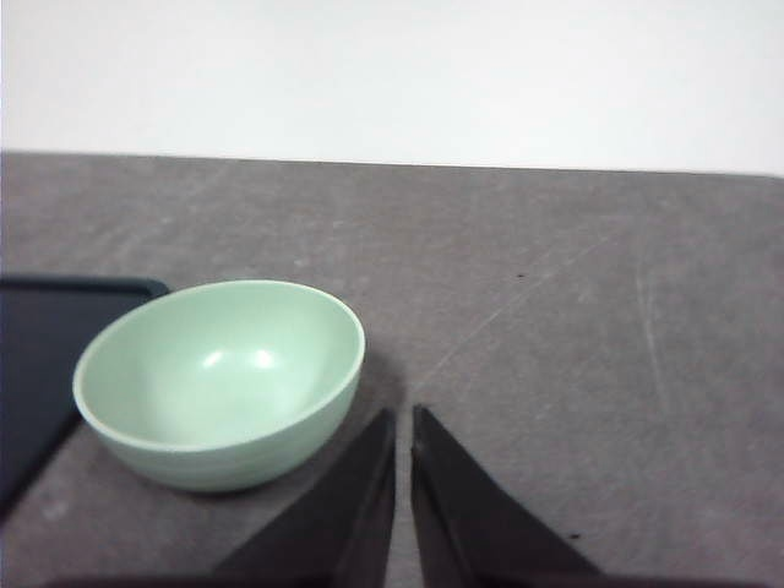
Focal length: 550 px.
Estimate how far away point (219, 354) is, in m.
0.342
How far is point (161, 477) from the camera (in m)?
0.234
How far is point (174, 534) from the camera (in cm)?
25.0
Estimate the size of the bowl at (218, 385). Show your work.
True size ≈ 12.7 cm
Opposite edges: (74, 385), (355, 385)
Size in pixels = 355 - 74 = 281 px
